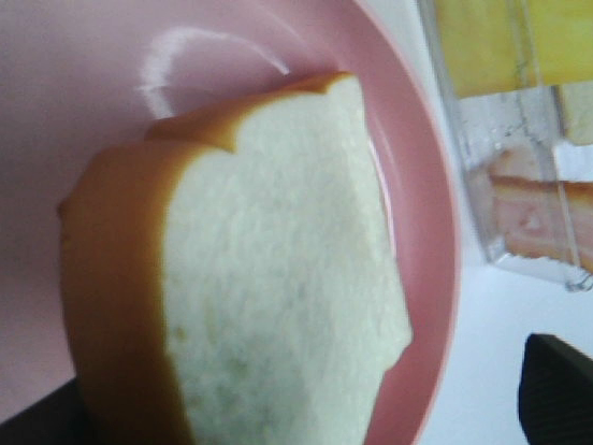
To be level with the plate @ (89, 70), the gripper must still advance 5.4 cm.
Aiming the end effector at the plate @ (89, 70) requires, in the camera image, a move up.
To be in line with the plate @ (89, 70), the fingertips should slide 6.8 cm left.
